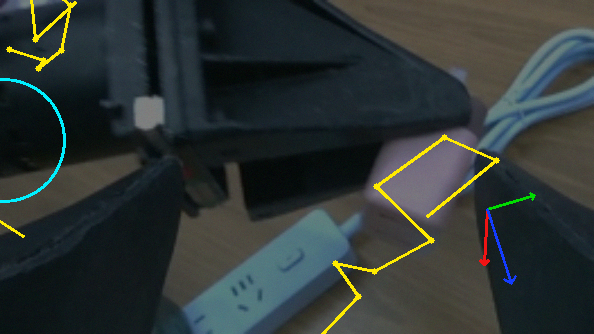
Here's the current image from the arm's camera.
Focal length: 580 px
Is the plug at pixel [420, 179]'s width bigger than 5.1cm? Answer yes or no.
No
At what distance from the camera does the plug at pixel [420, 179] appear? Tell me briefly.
Depth: 16.7cm.
